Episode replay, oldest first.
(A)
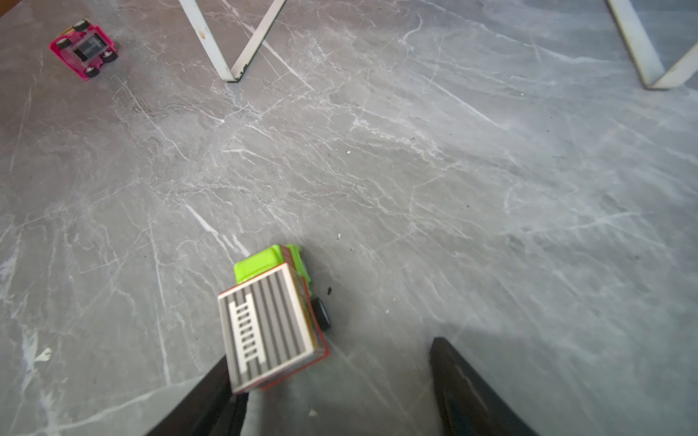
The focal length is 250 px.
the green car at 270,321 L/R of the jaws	left
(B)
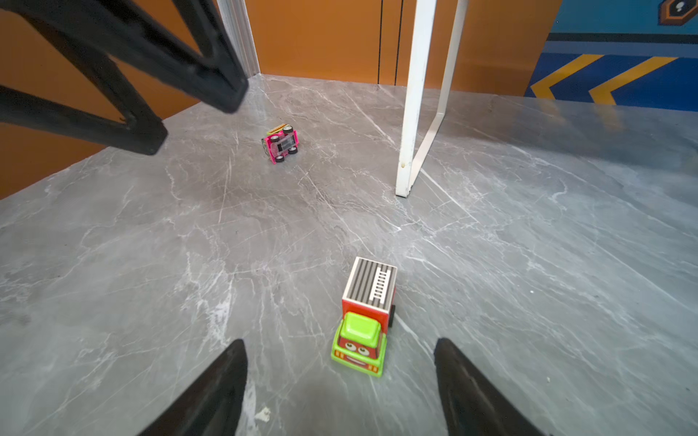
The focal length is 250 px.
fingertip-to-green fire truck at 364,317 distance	1.6 inches
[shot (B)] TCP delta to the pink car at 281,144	left 2.7 inches / up 0.8 inches / forward 9.5 inches
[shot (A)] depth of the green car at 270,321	3.1 inches
